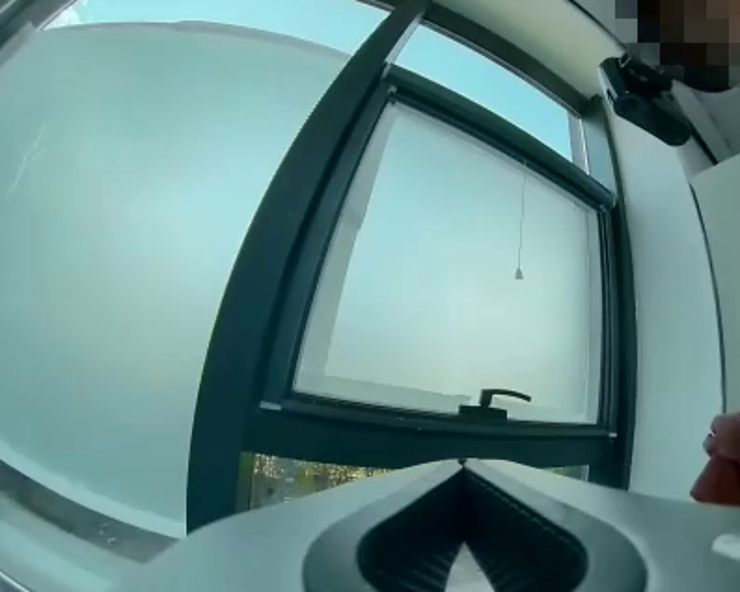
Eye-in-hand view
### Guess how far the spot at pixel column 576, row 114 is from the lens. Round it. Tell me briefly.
Roughly 100cm from the viewpoint.

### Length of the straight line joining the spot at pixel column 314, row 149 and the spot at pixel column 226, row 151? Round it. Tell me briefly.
Estimated: 23cm.

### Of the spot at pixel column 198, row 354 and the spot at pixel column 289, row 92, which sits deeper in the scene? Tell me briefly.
The spot at pixel column 289, row 92, by depth.

